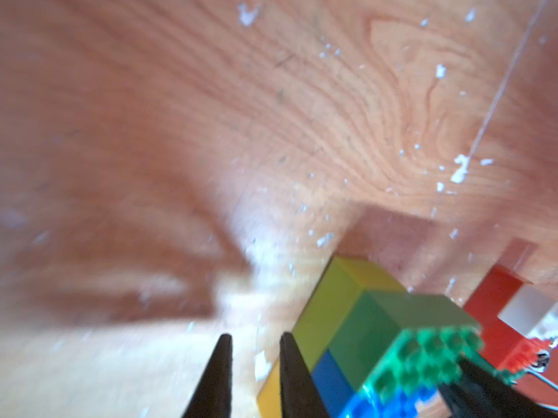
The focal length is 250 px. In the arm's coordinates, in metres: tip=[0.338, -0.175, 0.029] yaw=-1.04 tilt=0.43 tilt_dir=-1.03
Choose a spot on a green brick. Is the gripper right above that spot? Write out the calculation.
Green brick: pixel (403, 336)
Where the gripper would land: (240, 315)
Offset right in the picture ≈ 0.043 m
Offset up in the picture ≈ 0.013 m (measured parallel to the ground, though from here the point appears below the landing spot)
Picture right, in the arm's axes = (cos(yaw), sin(yaw)) = (cos(-1.04), sin(-1.04)) = (0.506, -0.862)
Picture up, in the arm's axes = (-sin(yaw), cos(yaw)) = (0.862, 0.506)
Move = offset right × picture right + offset up × picture up = 0.043 × (0.506, -0.862) + 0.013 × (0.862, 0.506) = (0.033, -0.030) m
New position = tip + move = (0.338, -0.175) + (0.033, -0.030) = (0.371, -0.205) m
Distance to move = √(0.033² + (-0.030)²) = 0.045 m
Lined up (within 0.02 m)? 0.045 ≥ 0.02, so no
